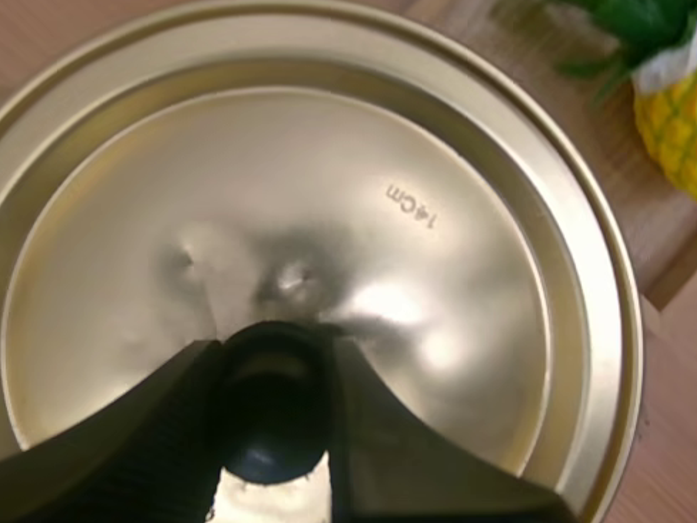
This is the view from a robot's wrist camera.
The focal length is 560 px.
> Is the lid at pixel x=302, y=215 in excess of 18 centimeters from the lens? Return a boolean.
false
> How far into the scene is the point at x=352, y=389, counting from the camera? Roughly is fine.
roughly 10 centimeters
> how far is it the point at x=341, y=271 to the point at x=595, y=252
Roughly is fine.
roughly 6 centimeters
